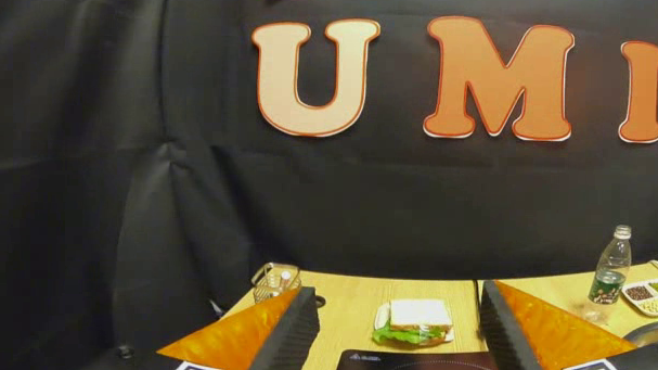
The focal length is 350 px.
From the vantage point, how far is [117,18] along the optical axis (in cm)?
64.1

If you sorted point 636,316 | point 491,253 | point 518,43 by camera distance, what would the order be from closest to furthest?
point 636,316
point 518,43
point 491,253

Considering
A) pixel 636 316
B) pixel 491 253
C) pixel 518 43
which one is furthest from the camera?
pixel 491 253

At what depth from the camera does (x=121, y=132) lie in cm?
71.9

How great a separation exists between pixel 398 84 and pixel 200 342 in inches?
27.50

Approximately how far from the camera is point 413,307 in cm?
58.5

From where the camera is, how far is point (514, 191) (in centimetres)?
68.8

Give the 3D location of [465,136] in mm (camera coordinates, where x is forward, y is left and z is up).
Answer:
(683, -287, 113)

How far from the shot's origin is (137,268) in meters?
0.747

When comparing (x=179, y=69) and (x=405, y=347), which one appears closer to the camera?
(x=405, y=347)

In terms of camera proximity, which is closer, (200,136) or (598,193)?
(598,193)

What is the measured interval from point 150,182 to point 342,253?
0.520 m

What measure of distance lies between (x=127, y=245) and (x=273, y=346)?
79.6 cm

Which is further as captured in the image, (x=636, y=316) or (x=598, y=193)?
(x=598, y=193)

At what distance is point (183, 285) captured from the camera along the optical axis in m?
0.884

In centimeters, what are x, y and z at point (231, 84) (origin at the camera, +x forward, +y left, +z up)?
(80.4, 25.0, 27.1)

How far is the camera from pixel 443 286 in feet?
2.363

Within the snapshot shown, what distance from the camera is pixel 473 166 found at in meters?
0.696

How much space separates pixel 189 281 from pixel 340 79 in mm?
741

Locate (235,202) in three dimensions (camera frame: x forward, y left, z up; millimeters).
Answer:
(907, 250, -58)

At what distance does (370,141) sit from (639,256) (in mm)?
825

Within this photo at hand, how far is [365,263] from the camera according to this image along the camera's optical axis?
825 millimetres

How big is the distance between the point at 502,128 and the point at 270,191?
0.562 m
